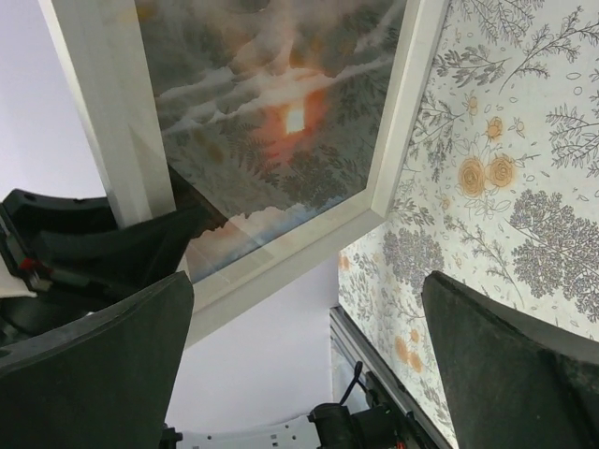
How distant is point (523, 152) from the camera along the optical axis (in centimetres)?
32.9

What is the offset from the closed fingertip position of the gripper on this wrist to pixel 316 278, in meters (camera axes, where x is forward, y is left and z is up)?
(0.733, -0.036, -0.097)

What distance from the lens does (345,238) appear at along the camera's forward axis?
511 millimetres

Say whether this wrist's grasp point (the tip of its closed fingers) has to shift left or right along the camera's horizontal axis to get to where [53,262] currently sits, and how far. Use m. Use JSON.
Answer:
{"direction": "left", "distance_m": 0.147}

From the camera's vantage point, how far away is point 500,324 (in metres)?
0.090

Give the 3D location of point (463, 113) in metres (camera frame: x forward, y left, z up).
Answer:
(0.395, -0.162, 0.109)

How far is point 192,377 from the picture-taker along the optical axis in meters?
0.866

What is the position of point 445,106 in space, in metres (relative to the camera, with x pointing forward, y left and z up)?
(0.422, -0.153, 0.125)

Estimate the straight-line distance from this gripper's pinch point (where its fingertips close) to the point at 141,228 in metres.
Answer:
0.182

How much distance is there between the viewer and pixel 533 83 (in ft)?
1.019

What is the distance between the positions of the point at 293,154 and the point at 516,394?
1.102ft

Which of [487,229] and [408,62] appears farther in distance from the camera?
[408,62]

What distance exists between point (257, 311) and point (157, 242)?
0.589m

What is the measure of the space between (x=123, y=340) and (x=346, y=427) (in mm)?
578

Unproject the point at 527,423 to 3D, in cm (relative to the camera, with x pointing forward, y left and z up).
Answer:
(7.7, -4.4, -3.9)

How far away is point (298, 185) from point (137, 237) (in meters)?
0.184

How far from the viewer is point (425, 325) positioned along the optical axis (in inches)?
20.37

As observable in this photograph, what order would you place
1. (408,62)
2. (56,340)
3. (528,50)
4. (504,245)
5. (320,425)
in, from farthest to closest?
(320,425), (408,62), (504,245), (528,50), (56,340)

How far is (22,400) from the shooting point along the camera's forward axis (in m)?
0.063

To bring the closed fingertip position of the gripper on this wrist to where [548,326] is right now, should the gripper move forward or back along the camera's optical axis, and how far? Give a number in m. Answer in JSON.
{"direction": "back", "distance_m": 0.060}

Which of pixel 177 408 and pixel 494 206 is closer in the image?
pixel 494 206

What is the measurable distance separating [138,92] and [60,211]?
0.099 metres

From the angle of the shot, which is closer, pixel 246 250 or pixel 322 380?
pixel 246 250

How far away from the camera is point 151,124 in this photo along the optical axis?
0.919 feet

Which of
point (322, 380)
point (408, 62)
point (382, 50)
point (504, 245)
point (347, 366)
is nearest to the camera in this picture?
point (504, 245)

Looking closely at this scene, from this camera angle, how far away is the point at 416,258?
51.8 cm

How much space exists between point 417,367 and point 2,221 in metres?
0.498
